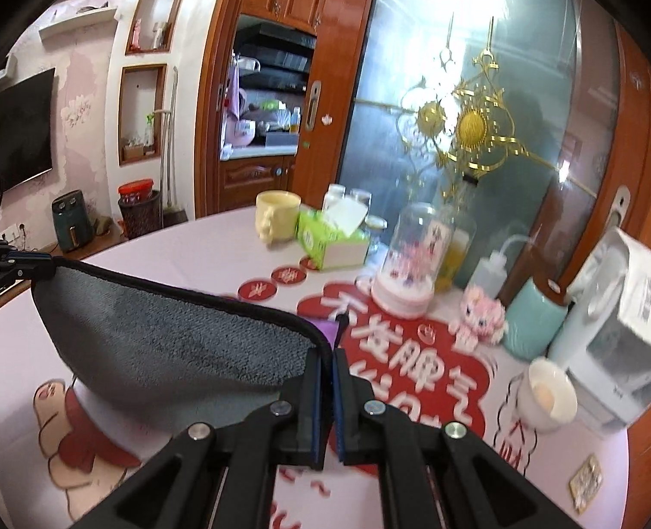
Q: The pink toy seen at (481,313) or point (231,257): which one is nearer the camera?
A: the pink toy seen at (481,313)
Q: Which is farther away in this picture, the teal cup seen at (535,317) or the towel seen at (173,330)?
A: the teal cup
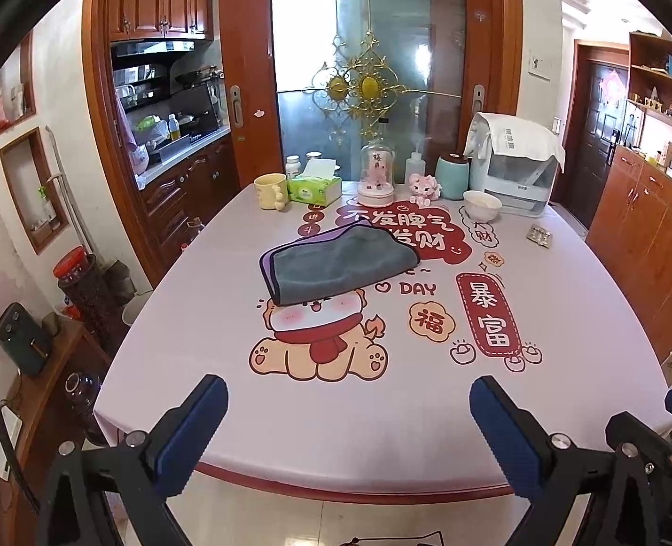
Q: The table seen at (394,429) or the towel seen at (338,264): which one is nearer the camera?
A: the table
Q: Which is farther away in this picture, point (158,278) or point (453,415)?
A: point (158,278)
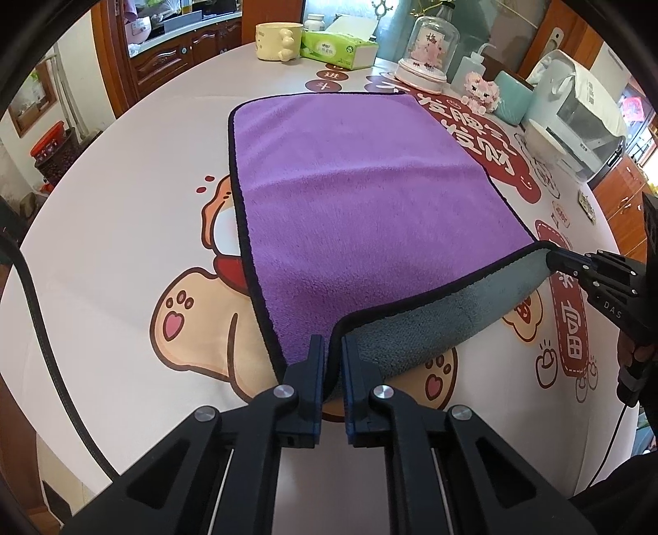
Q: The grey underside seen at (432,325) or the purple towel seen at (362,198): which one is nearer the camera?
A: the grey underside
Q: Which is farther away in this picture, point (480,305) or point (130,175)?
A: point (130,175)
